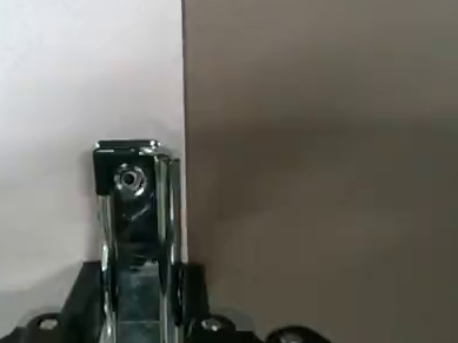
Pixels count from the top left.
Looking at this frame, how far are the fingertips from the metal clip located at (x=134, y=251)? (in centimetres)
About 2.3 cm from the metal clip located at (x=134, y=251).
